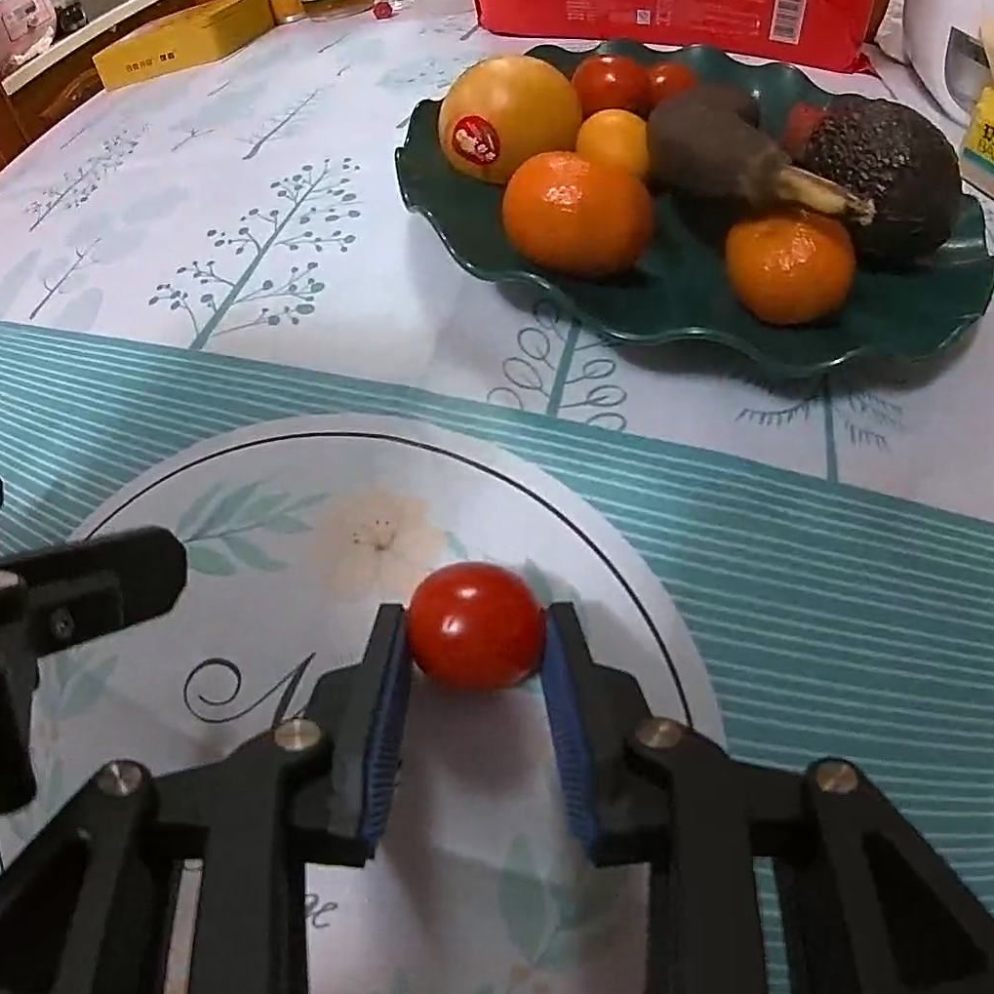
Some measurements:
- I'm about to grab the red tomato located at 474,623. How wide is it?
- It's about 1.1 inches across.
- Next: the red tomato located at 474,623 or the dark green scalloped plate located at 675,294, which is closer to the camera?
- The red tomato, by the look of it.
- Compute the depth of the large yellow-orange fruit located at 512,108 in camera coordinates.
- Looks like 7.2 inches.
